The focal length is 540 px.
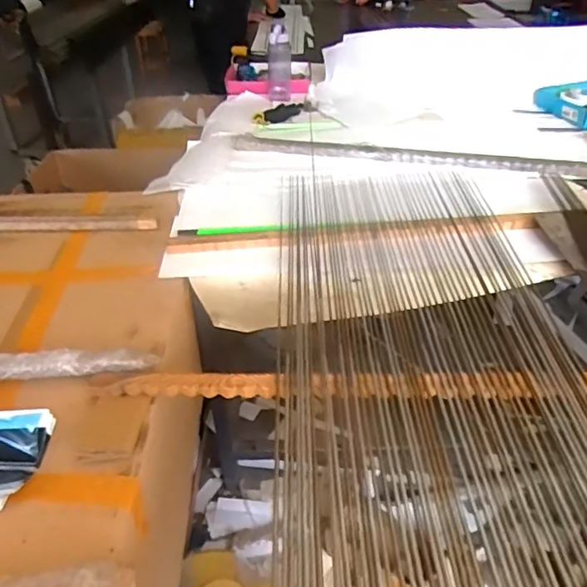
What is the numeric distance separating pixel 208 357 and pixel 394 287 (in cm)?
61.4

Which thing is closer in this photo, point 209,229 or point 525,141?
point 209,229

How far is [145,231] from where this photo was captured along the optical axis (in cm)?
121.6

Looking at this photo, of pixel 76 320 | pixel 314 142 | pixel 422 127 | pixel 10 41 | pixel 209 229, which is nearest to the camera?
pixel 76 320

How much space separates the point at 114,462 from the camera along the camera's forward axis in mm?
750

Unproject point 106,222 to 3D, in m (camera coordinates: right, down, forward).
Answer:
(-0.429, -0.163, 1.244)

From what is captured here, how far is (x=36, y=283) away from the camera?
110.7 centimetres

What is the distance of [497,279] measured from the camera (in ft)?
3.221

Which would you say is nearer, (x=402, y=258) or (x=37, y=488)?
(x=37, y=488)

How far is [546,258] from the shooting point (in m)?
1.048

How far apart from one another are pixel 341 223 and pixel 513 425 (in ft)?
1.887

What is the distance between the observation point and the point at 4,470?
2.455 feet

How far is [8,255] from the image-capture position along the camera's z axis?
3.860 feet

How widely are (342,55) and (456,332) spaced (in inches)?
51.90

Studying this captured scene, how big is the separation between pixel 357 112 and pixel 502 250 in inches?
30.91

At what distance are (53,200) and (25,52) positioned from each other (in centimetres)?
130.0

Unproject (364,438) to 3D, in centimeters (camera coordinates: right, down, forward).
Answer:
(9.5, 19.4, 72.1)

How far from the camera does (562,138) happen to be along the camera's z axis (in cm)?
146.5

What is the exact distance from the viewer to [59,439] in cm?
79.7

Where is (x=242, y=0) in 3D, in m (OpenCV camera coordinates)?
(-0.231, -1.326, 2.446)

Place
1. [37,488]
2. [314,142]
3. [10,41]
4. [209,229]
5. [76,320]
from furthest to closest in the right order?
1. [10,41]
2. [314,142]
3. [209,229]
4. [76,320]
5. [37,488]

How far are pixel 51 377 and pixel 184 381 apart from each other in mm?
223

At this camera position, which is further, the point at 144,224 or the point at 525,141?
the point at 525,141
